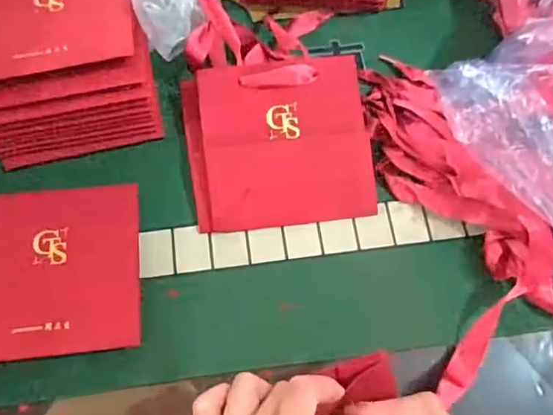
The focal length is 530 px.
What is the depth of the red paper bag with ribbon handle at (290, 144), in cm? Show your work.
Opposite edges: (188, 155), (368, 133)
Actual size ≈ 15.6 cm
Apparent size = √((368 − 188)² + (155 − 133)²) = 181 px
Distance from the camera = focal length × actual size ÷ apparent size = 530 × 15.6 ÷ 181 = 45.7 cm
